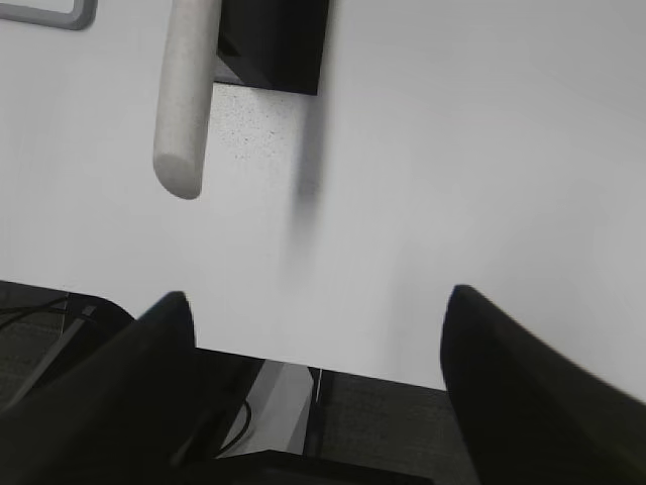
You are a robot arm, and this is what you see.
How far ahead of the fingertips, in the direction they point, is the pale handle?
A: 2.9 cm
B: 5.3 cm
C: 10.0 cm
C

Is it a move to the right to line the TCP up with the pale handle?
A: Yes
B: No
B

